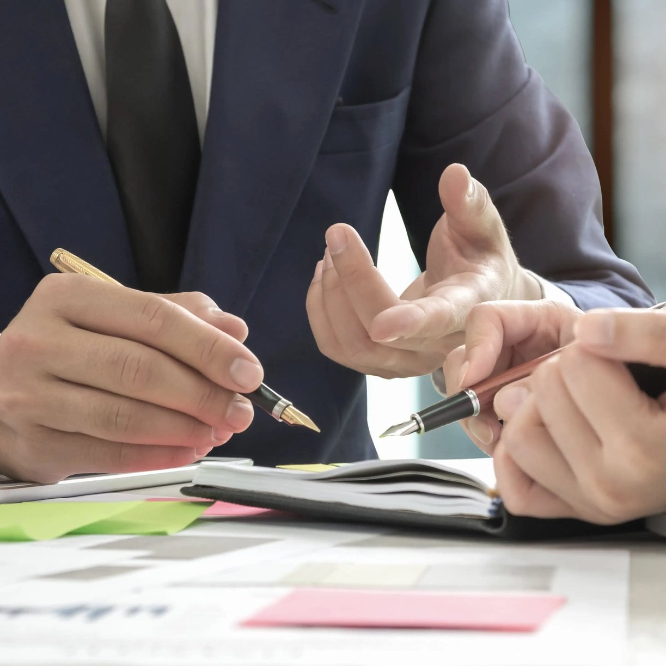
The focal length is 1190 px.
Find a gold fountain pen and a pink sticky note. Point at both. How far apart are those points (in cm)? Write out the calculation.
Gold fountain pen: pixel (258, 396), depth ~ 52.1 cm
Pink sticky note: pixel (406, 610), depth ~ 30.9 cm
Gap across the image ~ 8.6 cm
Depth gap = 52.1 - 30.9 = 21.2 cm
Straight-line distance = sqrt(gap across the image**2 + depth gap**2) = sqrt(8.6**2 + 21.2**2) = 22.9 cm
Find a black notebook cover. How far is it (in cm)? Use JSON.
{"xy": [414, 520], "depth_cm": 40.0}
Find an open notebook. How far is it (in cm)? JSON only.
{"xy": [382, 496], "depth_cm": 41.6}
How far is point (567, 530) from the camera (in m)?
0.395
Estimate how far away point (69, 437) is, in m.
0.534
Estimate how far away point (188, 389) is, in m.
0.514
